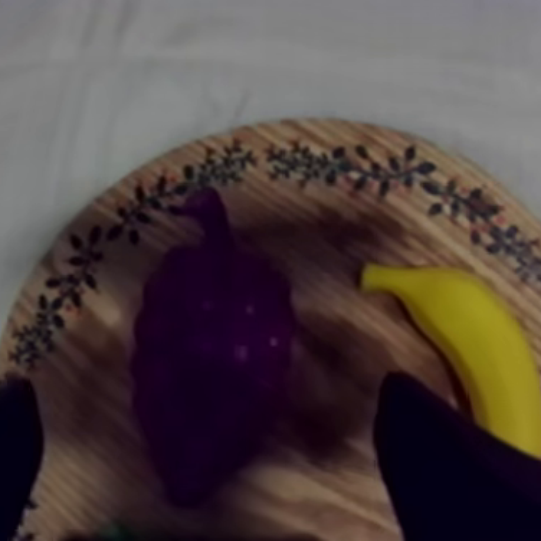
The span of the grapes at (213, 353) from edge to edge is 62 mm.
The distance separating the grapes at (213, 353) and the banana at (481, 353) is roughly 110 mm.
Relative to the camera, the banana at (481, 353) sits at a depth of 212 mm.
